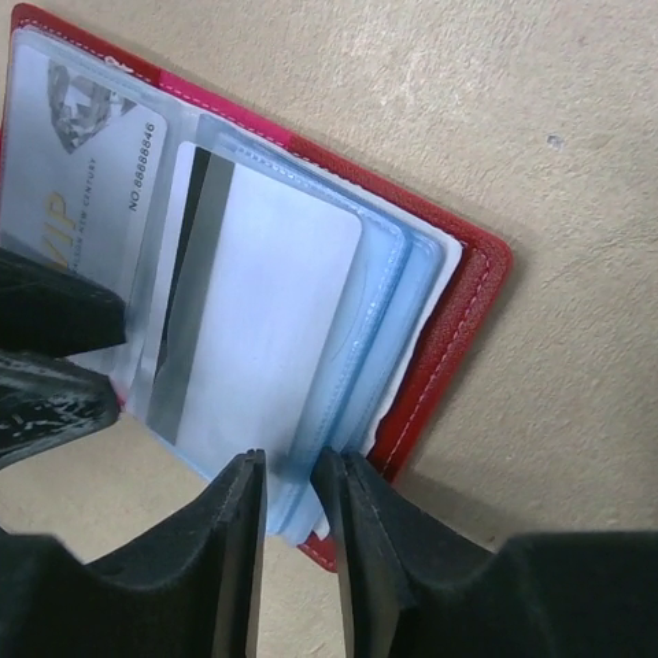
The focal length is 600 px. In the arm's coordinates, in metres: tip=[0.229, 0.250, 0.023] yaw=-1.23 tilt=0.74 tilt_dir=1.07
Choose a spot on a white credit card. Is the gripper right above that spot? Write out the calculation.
White credit card: pixel (81, 133)
Where the gripper would land: (307, 438)
Gap right in the picture ≈ -0.074 m
Gap up in the picture ≈ 0.074 m
Picture right, in the arm's axes = (cos(yaw), sin(yaw)) = (cos(-1.23), sin(-1.23)) = (0.334, -0.942)
Picture up, in the arm's axes = (-sin(yaw), cos(yaw)) = (0.942, 0.334)
Move = gap right × picture right + gap up × picture up = -0.074 × (0.334, -0.942) + 0.074 × (0.942, 0.334) = (0.045, 0.094) m
Goal = tip + move = (0.229, 0.250) + (0.045, 0.094) = (0.274, 0.344) m
Length of the move = √(0.045² + 0.094²) = 0.104 m
Lined up (within 0.02 m)? 0.104 ≥ 0.02, so no
